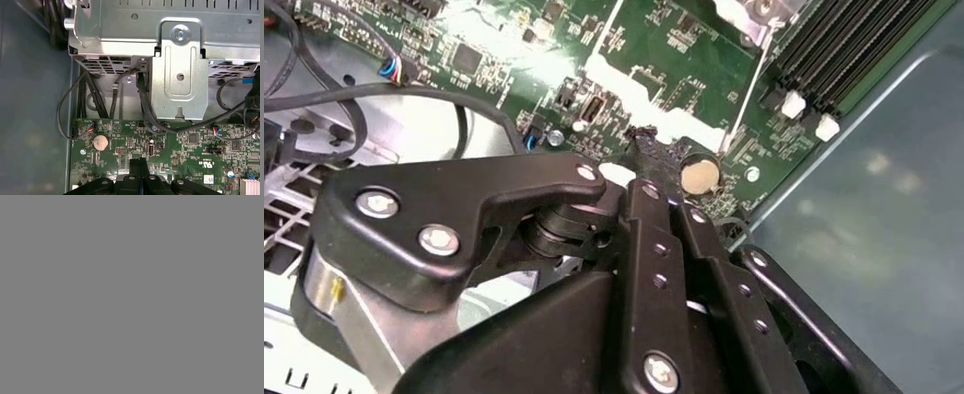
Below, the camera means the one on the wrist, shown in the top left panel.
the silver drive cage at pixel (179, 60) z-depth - 13.7 centimetres
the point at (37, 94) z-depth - 13.6 centimetres
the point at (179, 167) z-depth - 21.3 centimetres
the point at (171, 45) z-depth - 13.8 centimetres
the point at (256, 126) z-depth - 21.1 centimetres
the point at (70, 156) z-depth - 21.5 centimetres
